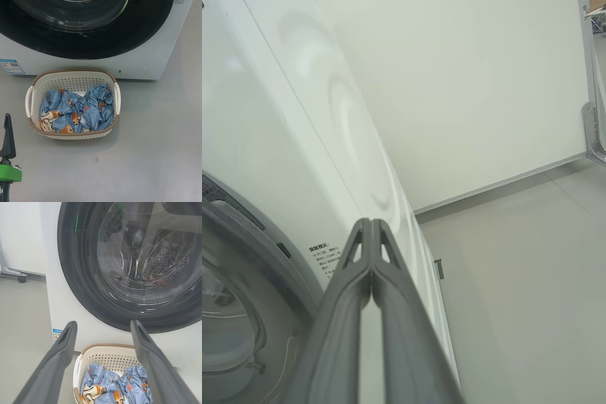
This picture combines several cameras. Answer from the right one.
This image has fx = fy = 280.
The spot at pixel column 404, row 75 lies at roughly 75.1 centimetres from the camera.
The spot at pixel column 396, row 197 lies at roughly 59.1 centimetres from the camera.
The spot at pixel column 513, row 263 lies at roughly 74.7 centimetres from the camera.
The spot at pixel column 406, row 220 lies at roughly 61.4 centimetres from the camera.
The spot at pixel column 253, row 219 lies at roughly 23.3 centimetres from the camera.
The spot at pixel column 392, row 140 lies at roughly 83.5 centimetres from the camera.
